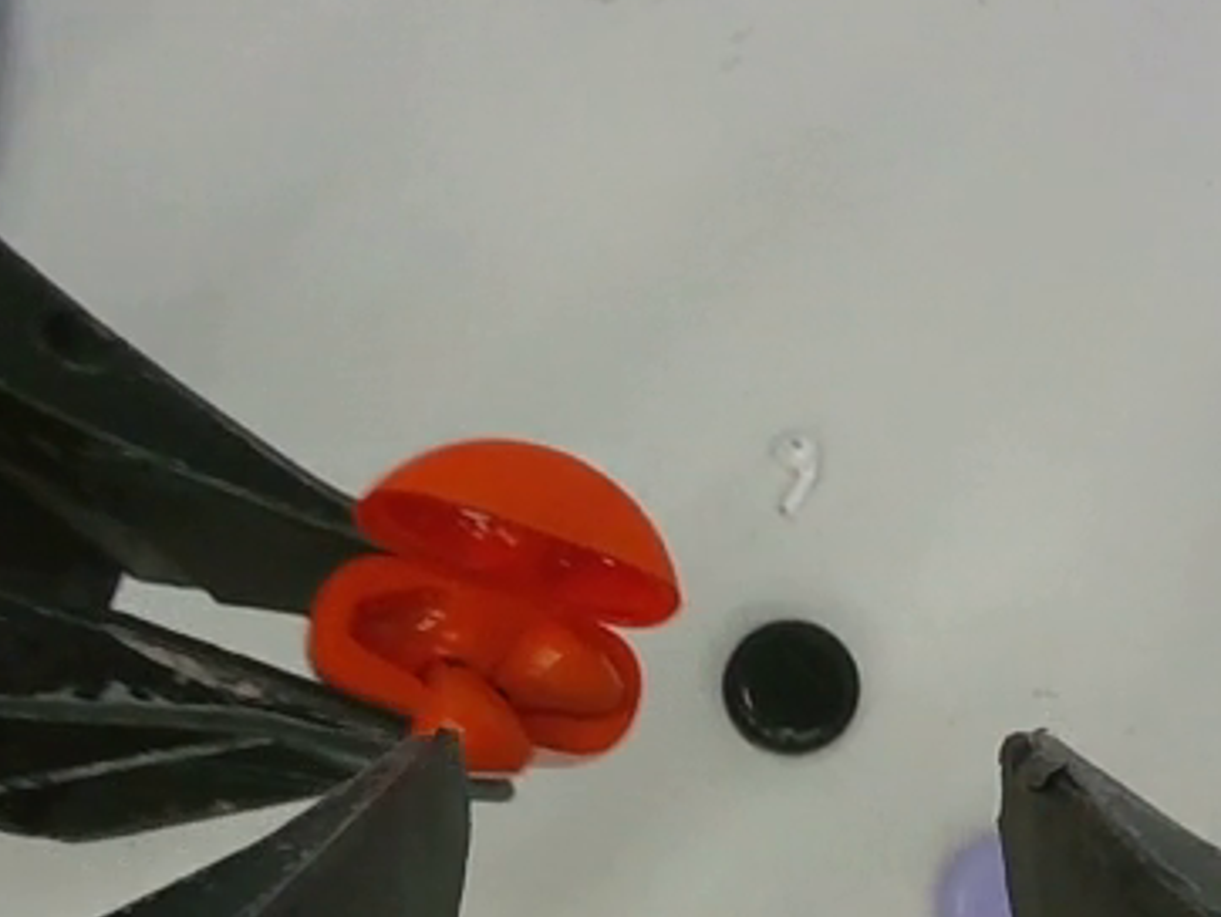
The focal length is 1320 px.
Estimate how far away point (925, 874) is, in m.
0.47
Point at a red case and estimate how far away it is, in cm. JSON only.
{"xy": [497, 591], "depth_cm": 18.7}
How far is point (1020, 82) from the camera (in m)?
0.57
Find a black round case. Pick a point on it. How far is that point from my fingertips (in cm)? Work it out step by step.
Where the fingertips would meet: at (732, 760), depth ≈ 14.9 cm
Black round case: at (790, 686), depth ≈ 46.2 cm
Forward = object depth - fingertip depth = 46.2 - 14.9 = 31.3 cm
Right of the fingertips ≈ 1.7 cm
Down from the fingertips ≈ 0.9 cm
Straight-line distance = √(forward² + right² + down²) = √(31.3² + 1.7² + 0.9²) = 31.4 cm
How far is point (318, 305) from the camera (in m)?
0.50
